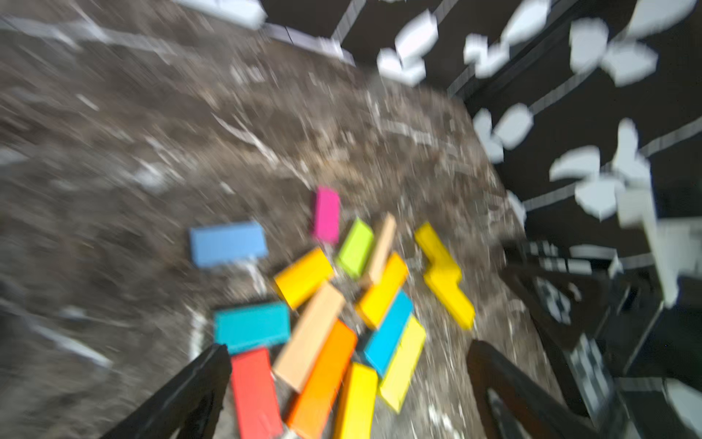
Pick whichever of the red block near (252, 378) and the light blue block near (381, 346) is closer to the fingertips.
The red block
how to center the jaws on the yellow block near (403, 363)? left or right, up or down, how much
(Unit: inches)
2.6 inches right; 6.9 inches down
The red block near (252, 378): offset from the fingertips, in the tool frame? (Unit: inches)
2.9 inches left; 4.5 inches down; 2.3 inches forward
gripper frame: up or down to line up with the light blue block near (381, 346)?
Down
